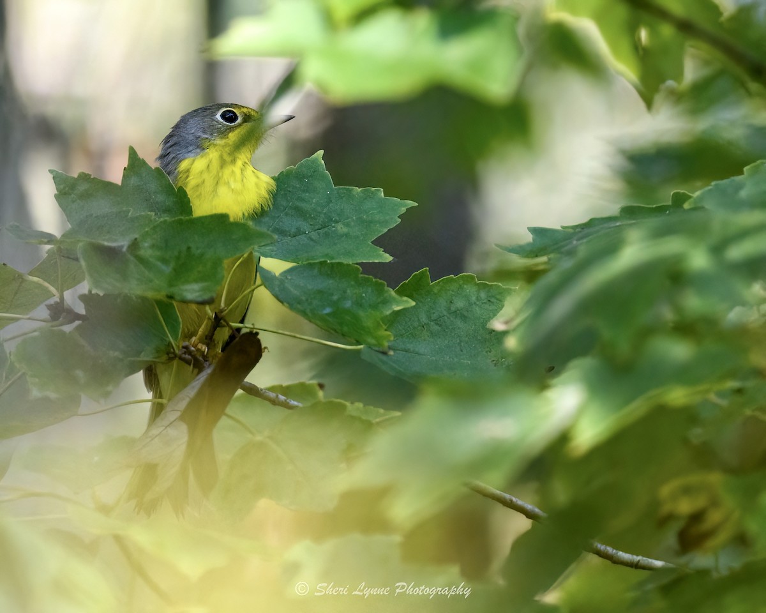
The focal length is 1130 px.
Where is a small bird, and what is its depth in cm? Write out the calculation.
Position in the image: (226, 191)
Opposite edges: (172, 501), (230, 106)
Apparent size = √((230 - 172)² + (501 - 106)²) = 399 px
True size ≈ 13.4 cm
Depth = focal length × true size / apparent size = 1130 × 13.4 / 399 = 37.9 cm
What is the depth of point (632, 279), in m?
0.211
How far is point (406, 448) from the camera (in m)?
0.206
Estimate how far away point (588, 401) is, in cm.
20.9
